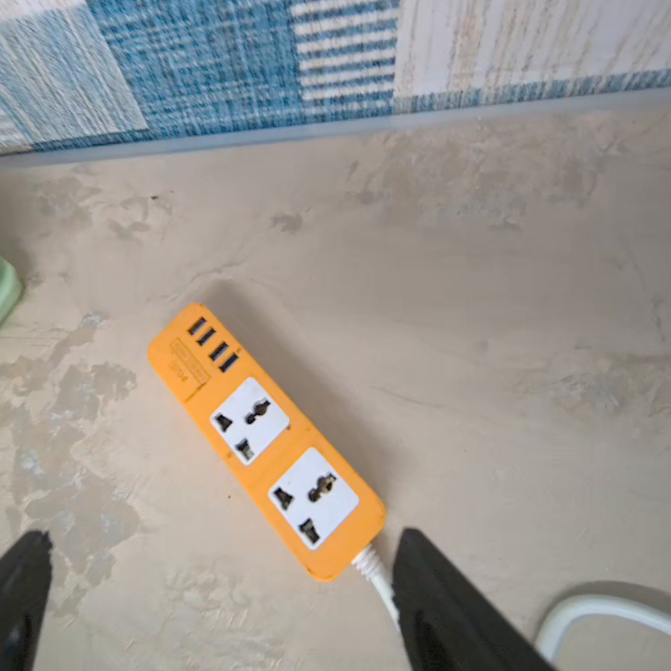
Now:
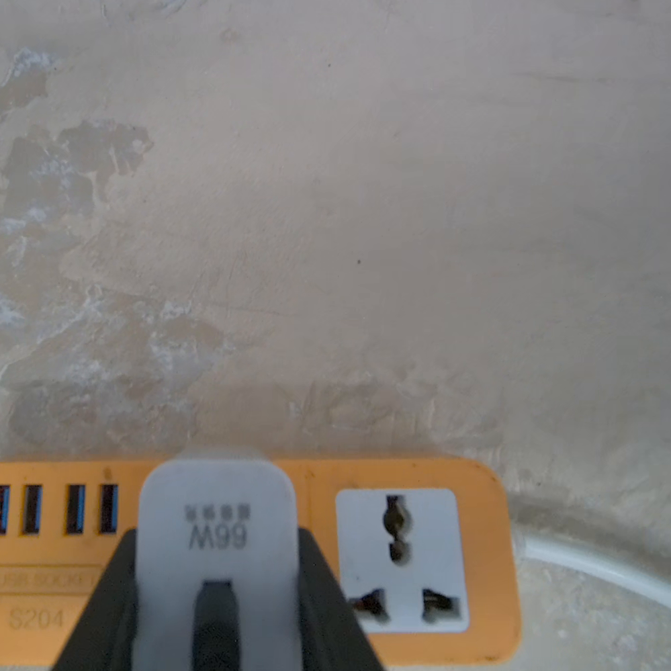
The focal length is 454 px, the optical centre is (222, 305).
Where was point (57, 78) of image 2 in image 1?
[100, 333]
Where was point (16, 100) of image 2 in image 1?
[77, 342]
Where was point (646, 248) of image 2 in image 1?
hidden
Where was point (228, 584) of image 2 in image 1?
moved
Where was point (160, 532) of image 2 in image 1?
moved
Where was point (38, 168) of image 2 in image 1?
[76, 386]
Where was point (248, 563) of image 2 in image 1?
moved
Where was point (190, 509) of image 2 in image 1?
moved
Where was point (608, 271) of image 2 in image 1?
hidden
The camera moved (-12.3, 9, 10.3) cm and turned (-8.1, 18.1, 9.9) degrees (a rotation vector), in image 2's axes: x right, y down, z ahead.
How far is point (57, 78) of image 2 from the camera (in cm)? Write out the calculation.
Same point in image 1: (100, 333)
Lens distortion: small, but non-square pixels can throw off triangulation
Depth by eye: about 19.8 cm
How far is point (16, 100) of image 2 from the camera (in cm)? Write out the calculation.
Same point in image 1: (77, 342)
Lens distortion: small, but non-square pixels can throw off triangulation
Depth by eye: about 19.6 cm
